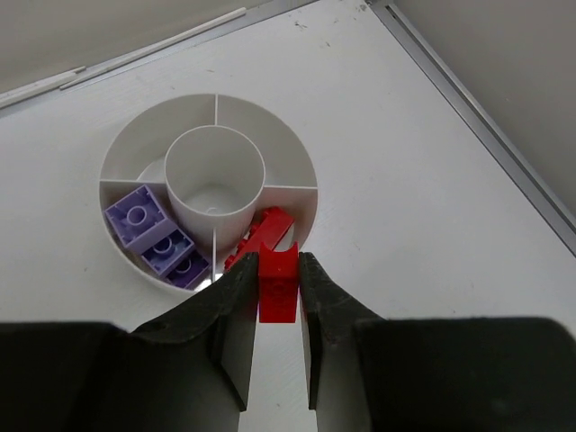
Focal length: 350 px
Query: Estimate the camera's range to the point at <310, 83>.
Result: 40.3 cm
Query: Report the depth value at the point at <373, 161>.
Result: 38.9 cm
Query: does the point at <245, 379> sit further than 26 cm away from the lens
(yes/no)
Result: no
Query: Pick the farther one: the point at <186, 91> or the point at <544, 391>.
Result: the point at <186, 91>
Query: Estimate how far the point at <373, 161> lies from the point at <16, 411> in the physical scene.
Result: 38.7 cm
